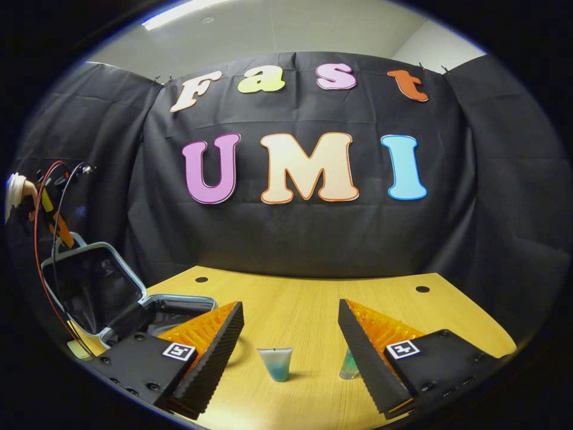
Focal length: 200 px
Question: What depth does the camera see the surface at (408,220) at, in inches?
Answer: I'd estimate 25.5 in.

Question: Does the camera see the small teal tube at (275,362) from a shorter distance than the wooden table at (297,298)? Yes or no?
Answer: Yes.

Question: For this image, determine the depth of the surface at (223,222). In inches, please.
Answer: About 30.4 in.

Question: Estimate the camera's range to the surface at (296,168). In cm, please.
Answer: It's about 72.1 cm away.

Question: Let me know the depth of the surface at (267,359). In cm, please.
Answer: Looks like 20.7 cm.

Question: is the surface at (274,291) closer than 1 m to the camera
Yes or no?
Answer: Yes.

